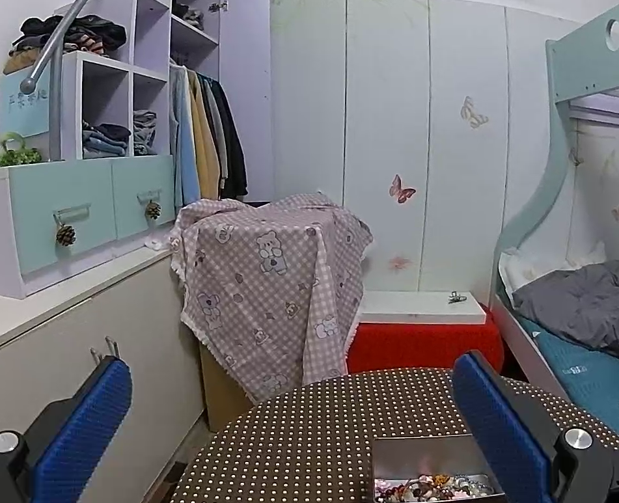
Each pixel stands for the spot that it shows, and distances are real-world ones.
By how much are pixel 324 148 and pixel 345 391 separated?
4.769 feet

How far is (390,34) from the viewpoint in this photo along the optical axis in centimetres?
168.5

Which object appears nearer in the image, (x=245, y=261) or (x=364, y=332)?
(x=245, y=261)

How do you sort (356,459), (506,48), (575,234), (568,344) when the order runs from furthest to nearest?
(575,234) → (506,48) → (568,344) → (356,459)

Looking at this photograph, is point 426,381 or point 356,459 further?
point 426,381

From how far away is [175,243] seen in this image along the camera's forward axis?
47.95 inches

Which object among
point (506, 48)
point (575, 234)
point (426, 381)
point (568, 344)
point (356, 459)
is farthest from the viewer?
point (575, 234)

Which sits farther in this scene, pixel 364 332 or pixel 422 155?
pixel 422 155

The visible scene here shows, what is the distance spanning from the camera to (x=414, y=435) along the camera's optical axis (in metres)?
0.468

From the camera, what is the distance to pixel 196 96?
1.407 meters

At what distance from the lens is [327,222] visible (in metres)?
1.312

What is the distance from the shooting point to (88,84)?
106.7 centimetres

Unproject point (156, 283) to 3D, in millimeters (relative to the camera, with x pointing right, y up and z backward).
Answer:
(-447, -95, -1120)

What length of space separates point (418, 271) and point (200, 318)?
3.619ft

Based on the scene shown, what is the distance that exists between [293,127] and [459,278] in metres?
1.092

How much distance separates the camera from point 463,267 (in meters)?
1.889

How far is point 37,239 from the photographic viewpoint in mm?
759

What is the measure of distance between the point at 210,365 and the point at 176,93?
3.283 feet

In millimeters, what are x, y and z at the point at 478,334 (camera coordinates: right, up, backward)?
(720, -354, -1583)

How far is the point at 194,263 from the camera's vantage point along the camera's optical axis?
1.256m

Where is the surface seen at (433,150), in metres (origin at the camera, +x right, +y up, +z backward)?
(0.582, 0.469, -1.788)

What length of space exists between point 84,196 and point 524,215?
183.6cm

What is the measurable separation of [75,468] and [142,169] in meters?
1.238
